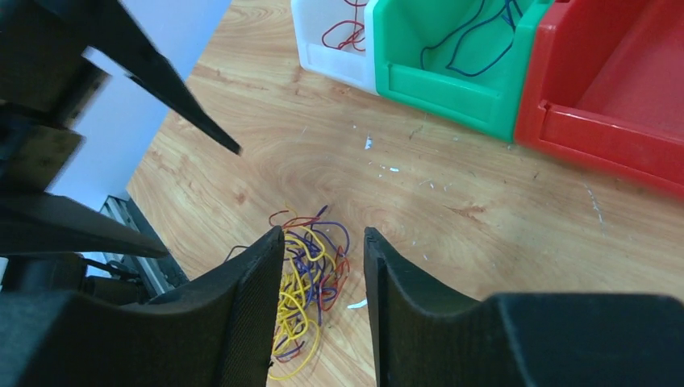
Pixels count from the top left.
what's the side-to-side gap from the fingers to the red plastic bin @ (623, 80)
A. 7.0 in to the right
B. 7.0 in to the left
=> A. 7.0 in to the right
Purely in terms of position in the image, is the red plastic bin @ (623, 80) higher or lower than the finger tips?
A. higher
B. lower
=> A. higher
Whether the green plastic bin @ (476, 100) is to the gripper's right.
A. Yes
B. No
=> A. Yes
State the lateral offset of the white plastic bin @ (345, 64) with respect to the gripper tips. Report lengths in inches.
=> 0.4 in to the right
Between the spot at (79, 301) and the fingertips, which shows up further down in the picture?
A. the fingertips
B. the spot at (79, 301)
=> B. the spot at (79, 301)
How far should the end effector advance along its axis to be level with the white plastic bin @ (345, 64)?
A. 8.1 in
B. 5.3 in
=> A. 8.1 in
